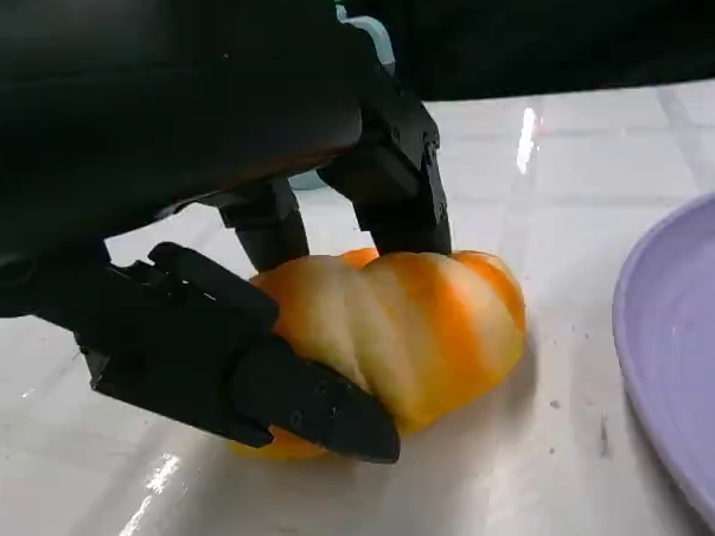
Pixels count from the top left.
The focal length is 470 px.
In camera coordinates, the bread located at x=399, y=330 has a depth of 4.9in.
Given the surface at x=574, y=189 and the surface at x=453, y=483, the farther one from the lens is the surface at x=574, y=189.
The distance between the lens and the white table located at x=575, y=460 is 5.1in.
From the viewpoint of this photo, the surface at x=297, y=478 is 5.7in away.
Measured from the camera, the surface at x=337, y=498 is 5.4in away.
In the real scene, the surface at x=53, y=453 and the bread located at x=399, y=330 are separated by 5.6in, point to point.
